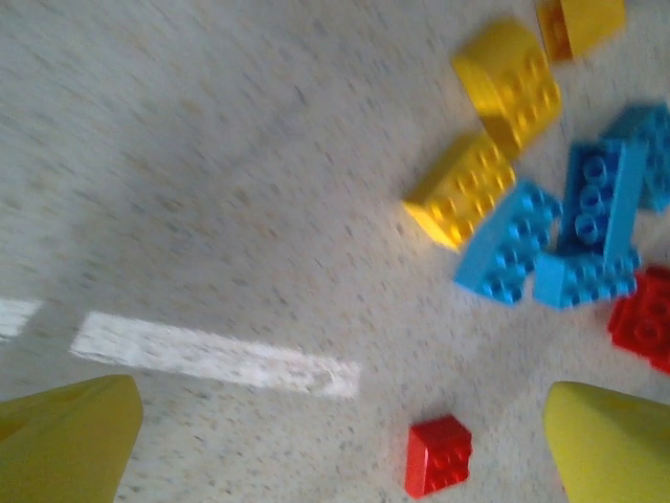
Question: depth of the red brick at (438, 455)
A: 66.8 centimetres
B: 38.9 centimetres
C: 22.6 centimetres
D: 114.7 centimetres
Answer: C

Question: What depth would a depth sensor at the camera report for the spot at (290, 326)?
A: 19.5 centimetres
B: 11.3 centimetres
C: 6.6 centimetres
D: 3.8 centimetres
Answer: A

Question: What's the z-distance of the spot at (540, 104) from the camera?
A: 19.3 centimetres
B: 37.6 centimetres
Answer: A

Question: Range to the spot at (558, 253)?
A: 5.3 centimetres
B: 14.5 centimetres
C: 8.8 centimetres
D: 24.0 centimetres
Answer: D

Question: Looking at this photo, is the spot at (494, 254) farther from the camera than the spot at (36, 368)?
A: Yes
B: No
Answer: A

Question: Is the spot at (430, 145) less than 8.8 centimetres away from where the picture was taken?
A: No
B: Yes
Answer: A

Question: Is the spot at (28, 445) at less than 4 centimetres from the camera?
A: Yes
B: No
Answer: B

Question: Say how far the red brick at (438, 455) is from the spot at (290, 326).
A: 11.5 centimetres
B: 5.4 centimetres
C: 24.8 centimetres
D: 53.2 centimetres
Answer: A

